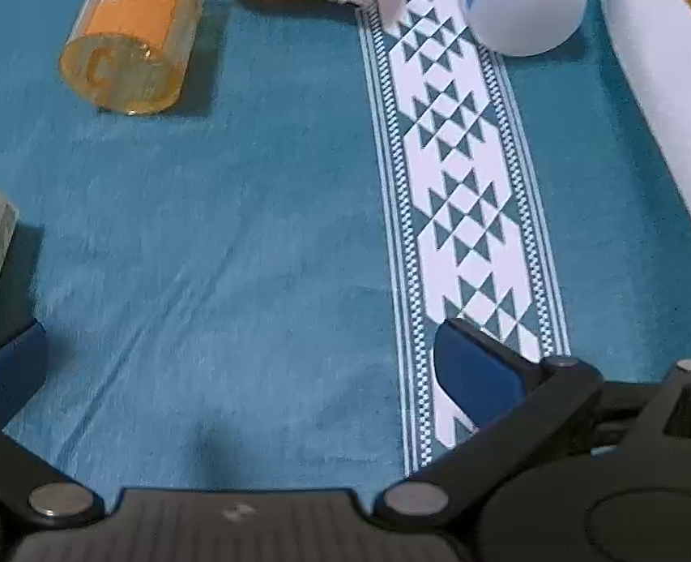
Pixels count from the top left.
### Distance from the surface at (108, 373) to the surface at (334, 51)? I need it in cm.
Around 19.1 cm, point to point.

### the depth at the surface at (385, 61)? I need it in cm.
The depth is 28.8 cm.

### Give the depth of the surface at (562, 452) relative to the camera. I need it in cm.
Roughly 8.1 cm from the viewpoint.

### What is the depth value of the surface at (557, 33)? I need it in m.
I'd say 0.266 m.

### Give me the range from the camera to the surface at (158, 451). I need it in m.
About 0.230 m from the camera.

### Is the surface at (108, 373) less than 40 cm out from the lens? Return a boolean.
true

